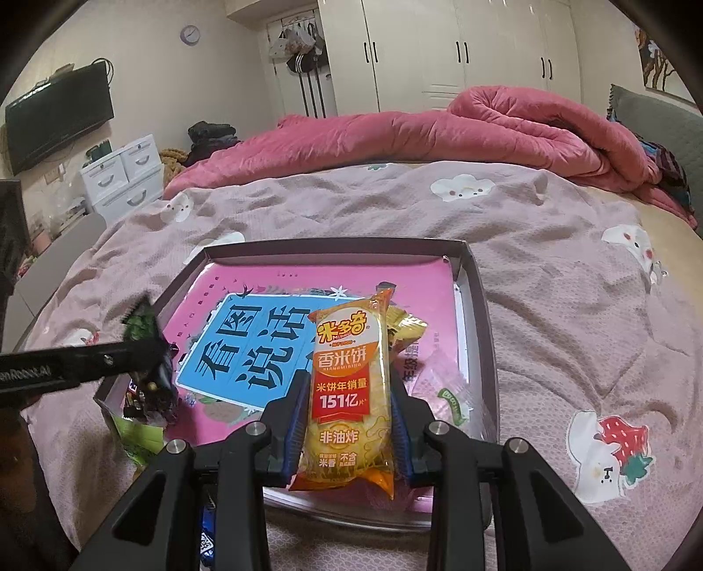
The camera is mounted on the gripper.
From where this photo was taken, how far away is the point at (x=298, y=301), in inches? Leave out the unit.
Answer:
9.5
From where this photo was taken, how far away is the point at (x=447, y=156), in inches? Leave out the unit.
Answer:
21.1
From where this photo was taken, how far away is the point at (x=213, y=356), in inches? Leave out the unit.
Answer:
8.2
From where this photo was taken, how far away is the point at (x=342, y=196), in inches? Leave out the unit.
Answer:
13.8
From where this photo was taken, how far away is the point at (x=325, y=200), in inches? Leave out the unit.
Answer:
14.3
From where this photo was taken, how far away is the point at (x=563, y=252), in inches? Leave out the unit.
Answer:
8.5
